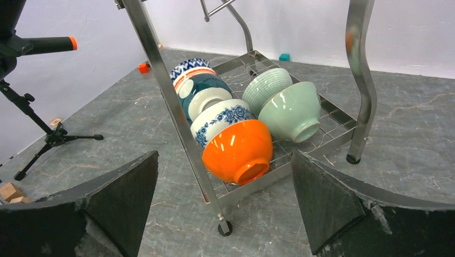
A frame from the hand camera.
**Work out how far left or right the racked orange bowl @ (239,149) is from the claw. Use centimeters.**
Right 2.0 cm

**Going 4 cm along the direction the fingers point: short of the racked orange bowl still?**
Yes

